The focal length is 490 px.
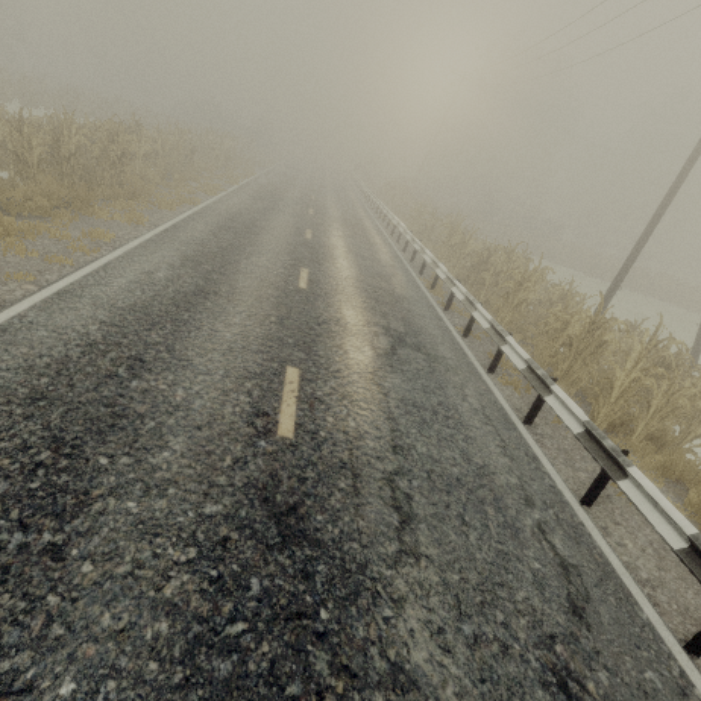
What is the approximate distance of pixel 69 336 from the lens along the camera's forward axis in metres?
5.66

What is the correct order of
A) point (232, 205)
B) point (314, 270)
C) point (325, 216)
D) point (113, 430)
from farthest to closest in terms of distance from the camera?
1. point (325, 216)
2. point (232, 205)
3. point (314, 270)
4. point (113, 430)

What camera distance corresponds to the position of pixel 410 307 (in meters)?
12.1

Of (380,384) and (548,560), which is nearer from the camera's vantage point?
(548,560)

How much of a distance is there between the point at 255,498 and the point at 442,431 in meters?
3.14

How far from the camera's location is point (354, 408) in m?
6.13

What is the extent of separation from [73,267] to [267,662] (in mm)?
7691

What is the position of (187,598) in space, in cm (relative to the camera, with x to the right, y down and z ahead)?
(-106, 162, 293)

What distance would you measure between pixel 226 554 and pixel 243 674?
90 centimetres

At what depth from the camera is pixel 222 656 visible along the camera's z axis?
266cm

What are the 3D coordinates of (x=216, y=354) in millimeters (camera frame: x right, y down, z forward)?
(-1792, 67, 6318)

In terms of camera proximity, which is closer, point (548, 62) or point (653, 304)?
point (653, 304)

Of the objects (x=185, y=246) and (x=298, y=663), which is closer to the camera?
(x=298, y=663)

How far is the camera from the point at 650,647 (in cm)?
409

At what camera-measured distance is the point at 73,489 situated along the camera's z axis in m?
3.47

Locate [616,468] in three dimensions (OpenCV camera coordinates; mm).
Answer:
(2998, 1362, 5672)

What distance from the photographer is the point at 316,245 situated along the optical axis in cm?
1527

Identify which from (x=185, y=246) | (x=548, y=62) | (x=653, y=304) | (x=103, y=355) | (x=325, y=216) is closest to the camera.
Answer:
(x=103, y=355)

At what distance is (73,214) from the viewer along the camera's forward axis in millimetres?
11271

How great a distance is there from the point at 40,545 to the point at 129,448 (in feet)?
4.03
